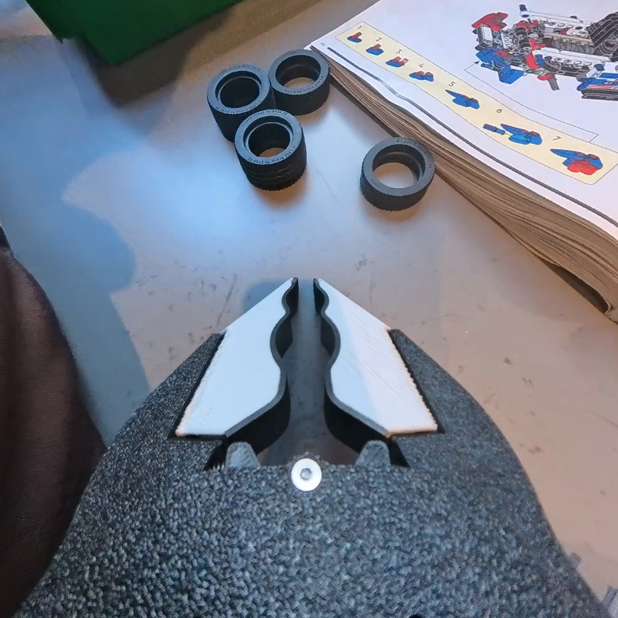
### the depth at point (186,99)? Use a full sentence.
Relative to the camera, point (186,99) sits at a depth of 7.9 inches.

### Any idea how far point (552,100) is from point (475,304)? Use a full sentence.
A straight line from point (552,100) to point (475,304) would be 4.9 inches long.

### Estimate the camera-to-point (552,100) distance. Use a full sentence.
In this image, the depth of point (552,100) is roughly 5.9 inches.

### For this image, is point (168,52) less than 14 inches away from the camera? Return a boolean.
True

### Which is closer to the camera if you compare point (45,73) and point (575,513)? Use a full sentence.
Of the two, point (45,73) and point (575,513), the one nearest the camera is point (575,513).

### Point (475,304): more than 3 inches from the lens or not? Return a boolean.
True

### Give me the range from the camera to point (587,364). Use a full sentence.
The z-distance from the camera to point (587,364) is 5.2 inches.

